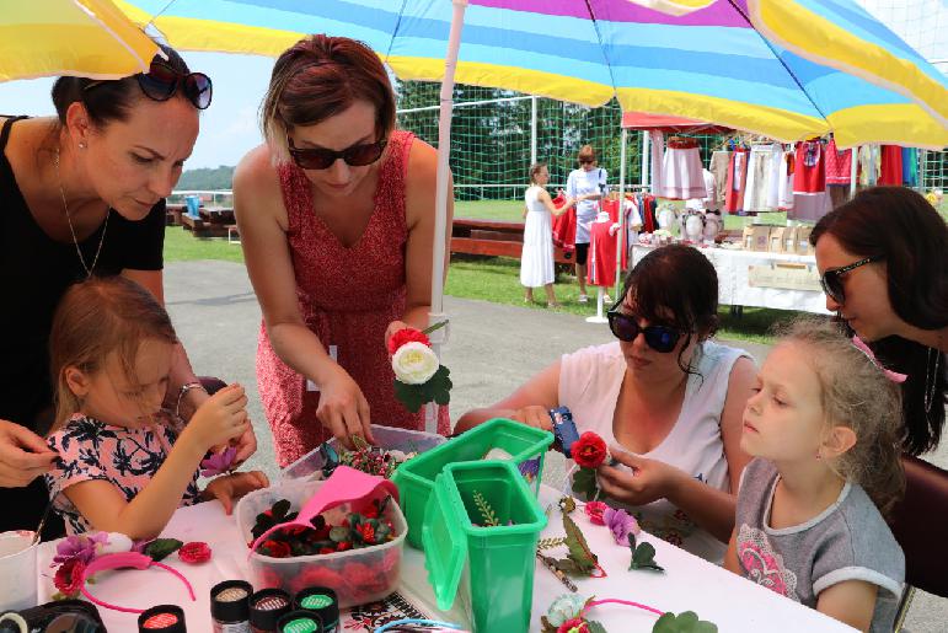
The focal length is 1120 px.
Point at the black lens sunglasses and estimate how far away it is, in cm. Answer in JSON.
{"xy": [170, 84], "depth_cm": 167.7}
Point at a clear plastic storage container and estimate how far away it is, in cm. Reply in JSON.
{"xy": [323, 568], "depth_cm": 130.6}
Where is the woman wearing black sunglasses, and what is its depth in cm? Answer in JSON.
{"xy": [333, 245], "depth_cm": 202.4}
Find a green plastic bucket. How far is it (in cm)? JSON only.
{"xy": [467, 451], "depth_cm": 153.4}
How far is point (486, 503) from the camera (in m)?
1.347
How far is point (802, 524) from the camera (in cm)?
158.3
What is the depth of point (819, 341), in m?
1.615
